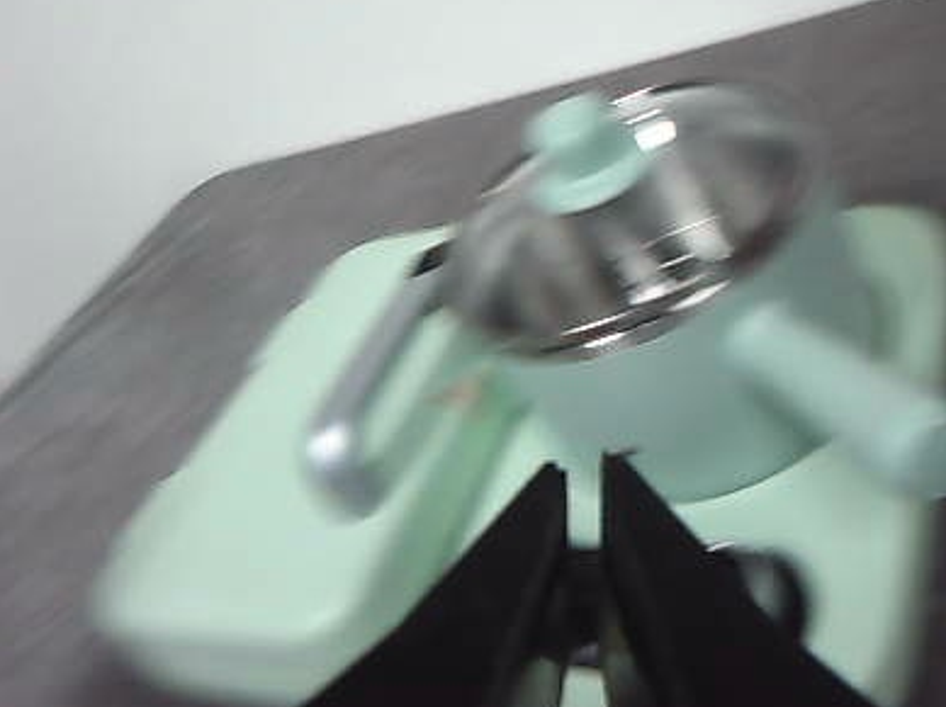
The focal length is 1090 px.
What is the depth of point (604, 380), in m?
0.378
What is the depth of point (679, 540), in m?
0.100
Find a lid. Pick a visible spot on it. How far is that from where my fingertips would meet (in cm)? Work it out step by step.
Where the fingertips would meet: at (587, 497), depth ~ 12.3 cm
Lid: at (648, 195), depth ~ 42.5 cm
Ahead = object depth - fingertip depth = 42.5 - 12.3 = 30.2 cm
Right of the fingertips ~ 2.6 cm
Down from the fingertips ~ -4.5 cm
Total distance = sqrt(ahead**2 + right**2 + down**2) = sqrt(30.2**2 + 2.6**2 + (-4.5)**2) = 30.6 cm
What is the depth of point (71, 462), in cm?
78.6
